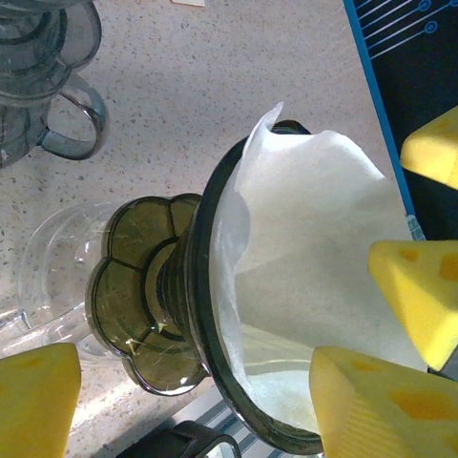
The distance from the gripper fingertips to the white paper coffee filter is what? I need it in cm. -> 7.4 cm.
